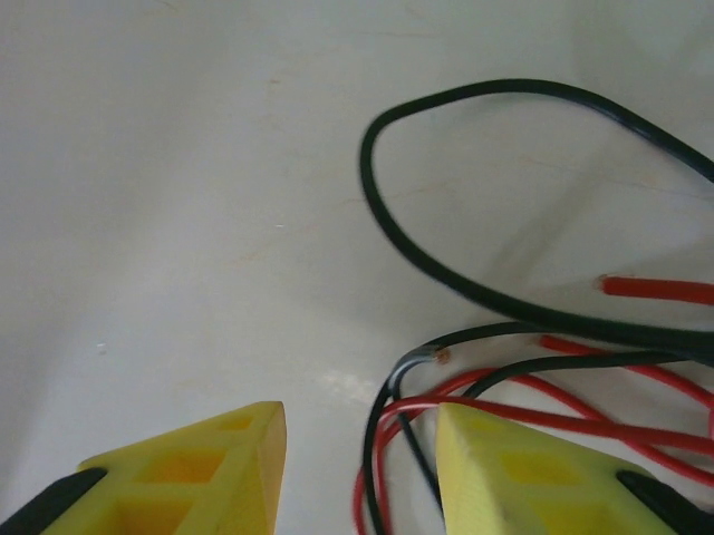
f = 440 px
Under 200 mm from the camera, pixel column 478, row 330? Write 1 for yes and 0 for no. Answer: 1
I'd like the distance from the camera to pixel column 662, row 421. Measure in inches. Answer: 4.3 in or so.
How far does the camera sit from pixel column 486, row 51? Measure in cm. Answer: It's roughly 11.4 cm from the lens.
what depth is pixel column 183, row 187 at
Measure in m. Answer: I'd say 0.157 m.
